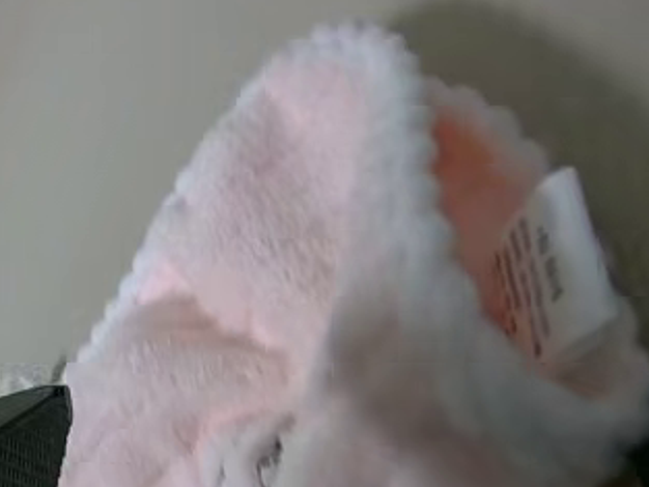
- The towel near x=307, y=456 — depth? Round it.
- 0.11 meters.
- The spot at x=639, y=405 — depth? Round it.
- 0.09 meters.
- The spot at x=618, y=355 — depth? Round it.
- 0.09 meters.
- The spot at x=285, y=233 — depth? Round it.
- 0.16 meters.
- The spot at x=542, y=278 — depth? Round it.
- 0.10 meters.
